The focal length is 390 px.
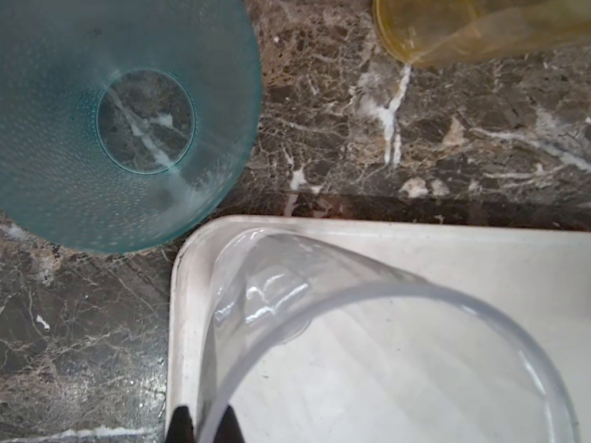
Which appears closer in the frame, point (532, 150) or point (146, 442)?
point (146, 442)

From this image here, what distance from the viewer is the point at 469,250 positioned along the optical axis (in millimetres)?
257

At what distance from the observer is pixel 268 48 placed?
0.211 metres

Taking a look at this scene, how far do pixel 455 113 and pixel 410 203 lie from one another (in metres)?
0.052

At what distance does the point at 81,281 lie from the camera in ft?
0.657

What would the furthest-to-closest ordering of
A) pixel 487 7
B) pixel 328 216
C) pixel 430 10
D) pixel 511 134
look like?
pixel 511 134 > pixel 328 216 > pixel 430 10 > pixel 487 7

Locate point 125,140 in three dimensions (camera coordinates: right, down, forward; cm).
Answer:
(-9.1, -4.1, 19.5)

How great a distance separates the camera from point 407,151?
0.242 m

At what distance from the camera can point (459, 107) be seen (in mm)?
246

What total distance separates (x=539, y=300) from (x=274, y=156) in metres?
0.176

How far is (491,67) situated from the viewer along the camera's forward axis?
0.813 feet

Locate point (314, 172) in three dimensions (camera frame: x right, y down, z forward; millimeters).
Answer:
(8, -26, 228)

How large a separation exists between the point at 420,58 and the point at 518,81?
6.9 cm

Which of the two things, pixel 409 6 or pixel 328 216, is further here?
pixel 328 216

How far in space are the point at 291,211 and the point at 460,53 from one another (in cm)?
10.4

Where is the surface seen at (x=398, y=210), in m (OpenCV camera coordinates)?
(0.055, -0.006, 0.246)

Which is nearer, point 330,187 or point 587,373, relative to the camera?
point 330,187

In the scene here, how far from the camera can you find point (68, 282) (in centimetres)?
19.8

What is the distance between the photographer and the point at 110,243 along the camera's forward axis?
0.096m

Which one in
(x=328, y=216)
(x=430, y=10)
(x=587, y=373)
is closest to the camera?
(x=430, y=10)

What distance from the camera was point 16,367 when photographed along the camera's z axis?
7.75 inches

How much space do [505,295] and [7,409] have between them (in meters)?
0.295

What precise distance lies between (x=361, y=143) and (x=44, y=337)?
0.673 feet
